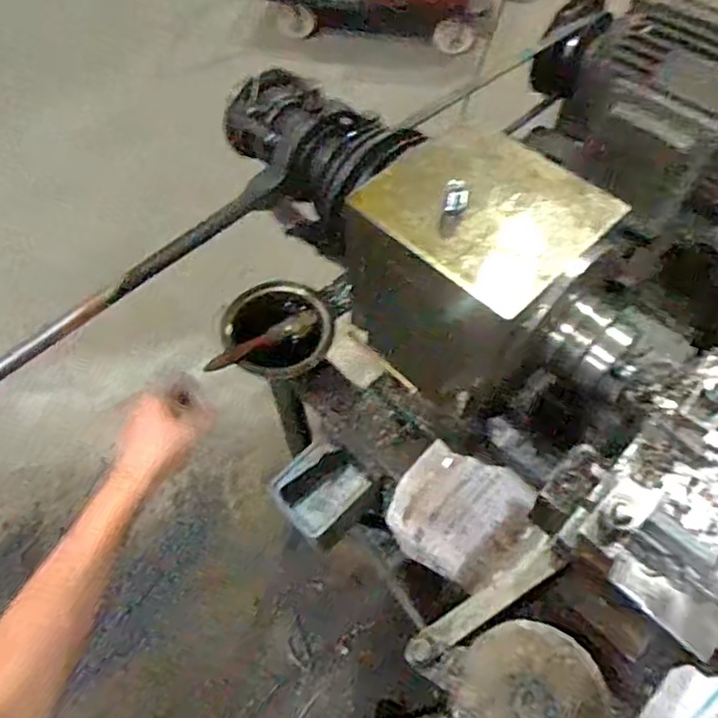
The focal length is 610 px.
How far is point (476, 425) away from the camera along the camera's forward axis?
1.982 ft

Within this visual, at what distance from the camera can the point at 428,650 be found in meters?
0.439

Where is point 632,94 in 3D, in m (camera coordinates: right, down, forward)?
(0.285, -0.276, 0.616)

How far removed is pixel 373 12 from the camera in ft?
8.126

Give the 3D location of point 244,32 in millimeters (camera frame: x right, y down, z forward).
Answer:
(-506, -1441, 2549)

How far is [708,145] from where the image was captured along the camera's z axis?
59.0cm

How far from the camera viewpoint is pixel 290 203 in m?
0.621

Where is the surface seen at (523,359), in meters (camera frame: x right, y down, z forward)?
(0.160, -0.001, 0.596)

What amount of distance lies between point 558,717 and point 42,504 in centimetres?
53.7

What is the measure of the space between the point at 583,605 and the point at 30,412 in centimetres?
52.0

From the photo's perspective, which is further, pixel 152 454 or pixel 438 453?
pixel 438 453

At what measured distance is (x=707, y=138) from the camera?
58.8 cm

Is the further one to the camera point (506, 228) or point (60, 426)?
point (60, 426)

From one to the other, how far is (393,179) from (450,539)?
378 millimetres

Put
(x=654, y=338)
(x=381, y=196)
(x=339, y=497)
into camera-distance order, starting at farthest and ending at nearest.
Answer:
1. (x=654, y=338)
2. (x=339, y=497)
3. (x=381, y=196)

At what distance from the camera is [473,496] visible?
2.139 feet

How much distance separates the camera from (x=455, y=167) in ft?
1.695

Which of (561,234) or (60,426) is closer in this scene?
(561,234)

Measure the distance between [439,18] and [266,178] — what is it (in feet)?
7.093

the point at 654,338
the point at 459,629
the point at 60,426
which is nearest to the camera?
the point at 459,629

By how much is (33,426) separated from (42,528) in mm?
146

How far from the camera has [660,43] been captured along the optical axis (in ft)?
2.059

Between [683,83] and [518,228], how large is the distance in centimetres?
30.9
